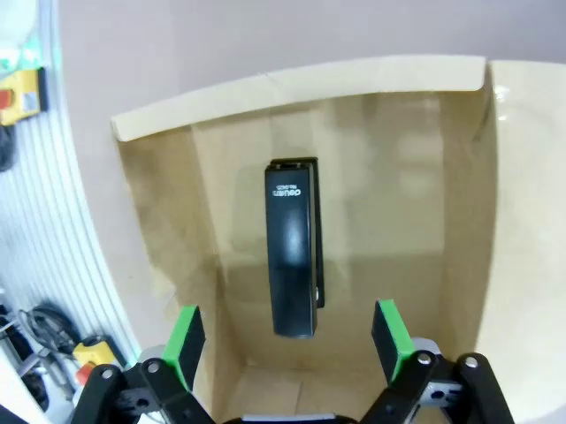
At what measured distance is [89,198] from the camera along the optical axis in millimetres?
267

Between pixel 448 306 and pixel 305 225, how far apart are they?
12.5 cm

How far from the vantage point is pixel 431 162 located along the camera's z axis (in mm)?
200

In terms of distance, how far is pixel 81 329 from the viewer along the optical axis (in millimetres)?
541

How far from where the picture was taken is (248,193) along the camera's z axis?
0.236 m

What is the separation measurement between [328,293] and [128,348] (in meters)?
0.463

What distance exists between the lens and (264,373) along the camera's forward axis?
0.908 feet

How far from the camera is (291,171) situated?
0.587ft

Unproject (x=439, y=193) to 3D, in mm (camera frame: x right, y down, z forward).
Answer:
(109, -18, 206)

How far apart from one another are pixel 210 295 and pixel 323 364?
0.412ft

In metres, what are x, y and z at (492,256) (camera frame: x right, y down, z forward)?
(0.100, 0.018, 0.131)

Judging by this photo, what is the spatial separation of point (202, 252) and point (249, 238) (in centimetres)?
3.9

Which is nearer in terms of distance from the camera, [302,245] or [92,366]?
[302,245]

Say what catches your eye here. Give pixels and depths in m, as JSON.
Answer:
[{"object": "box wall", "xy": [158, 221], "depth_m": 0.181}, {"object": "gadget", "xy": [291, 260], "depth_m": 0.195}]

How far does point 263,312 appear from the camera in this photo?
10.56 inches

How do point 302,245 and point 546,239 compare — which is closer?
point 546,239

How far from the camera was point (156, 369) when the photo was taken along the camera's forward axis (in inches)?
3.64

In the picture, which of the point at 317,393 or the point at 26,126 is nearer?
the point at 317,393
